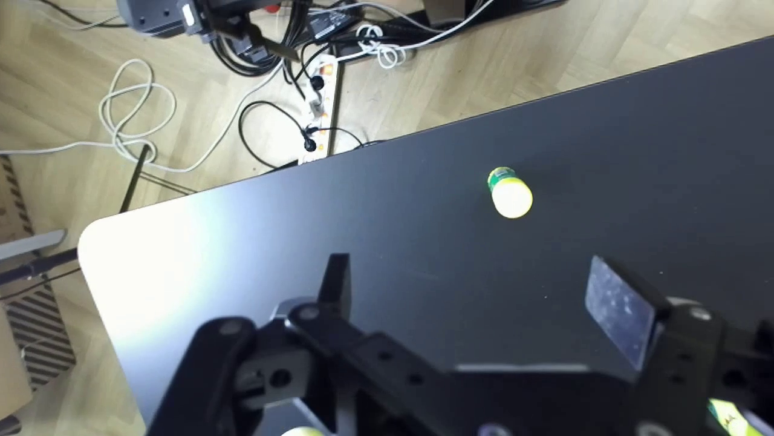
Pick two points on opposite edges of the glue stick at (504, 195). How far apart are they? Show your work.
Physical span ≈ 3.1 cm
Edge pixels: (494, 205), (522, 180)
Apparent span = √((522 − 494)² + (205 − 180)²) = 38 px
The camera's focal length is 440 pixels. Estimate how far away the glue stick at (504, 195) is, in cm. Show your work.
Depth = focal length × physical span ÷ apparent span = 440 × 3.1 ÷ 38 = 35.9 cm
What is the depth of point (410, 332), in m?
0.540
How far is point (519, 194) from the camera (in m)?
0.372
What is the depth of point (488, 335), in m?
0.524
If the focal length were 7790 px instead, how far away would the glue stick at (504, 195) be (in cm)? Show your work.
Depth = focal length × physical span ÷ apparent span = 7790 × 3.1 ÷ 38 = 635.5 cm
